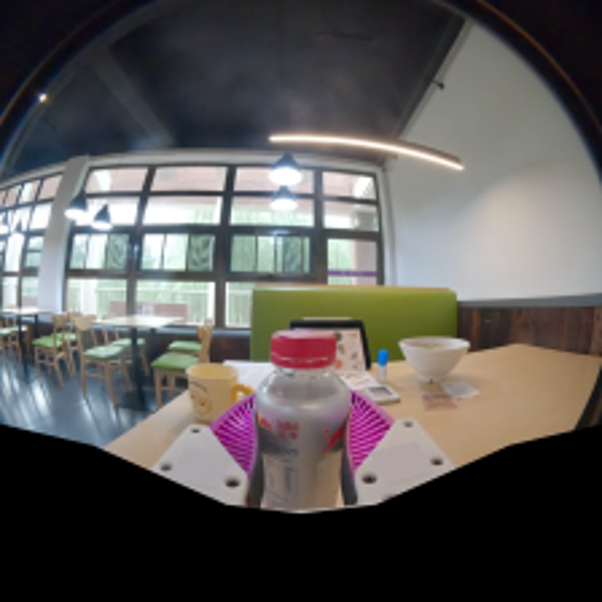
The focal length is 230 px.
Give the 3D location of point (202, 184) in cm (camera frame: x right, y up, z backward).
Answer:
(-146.0, 169.5, -291.9)

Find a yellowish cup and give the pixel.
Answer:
[216,391]

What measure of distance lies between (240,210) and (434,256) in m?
2.518

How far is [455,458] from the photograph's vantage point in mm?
193

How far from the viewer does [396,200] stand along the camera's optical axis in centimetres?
281.8

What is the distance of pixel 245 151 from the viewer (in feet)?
9.421

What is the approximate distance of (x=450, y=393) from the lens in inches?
16.09

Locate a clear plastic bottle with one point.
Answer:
[299, 425]

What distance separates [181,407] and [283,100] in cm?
294.7

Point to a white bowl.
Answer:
(434, 358)

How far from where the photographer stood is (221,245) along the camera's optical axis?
2.993 m

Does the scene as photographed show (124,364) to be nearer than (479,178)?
No

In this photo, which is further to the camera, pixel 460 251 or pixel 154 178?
pixel 154 178

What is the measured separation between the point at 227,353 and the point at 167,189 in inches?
100.06

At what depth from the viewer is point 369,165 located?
3105 mm

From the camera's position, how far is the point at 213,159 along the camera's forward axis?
2.893 meters

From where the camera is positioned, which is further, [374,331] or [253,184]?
[253,184]

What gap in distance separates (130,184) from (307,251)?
10.000 ft

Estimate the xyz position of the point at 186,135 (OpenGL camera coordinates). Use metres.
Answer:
(-1.650, 2.338, -2.400)

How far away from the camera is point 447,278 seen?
5.885 ft

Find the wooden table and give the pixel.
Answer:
(525, 404)
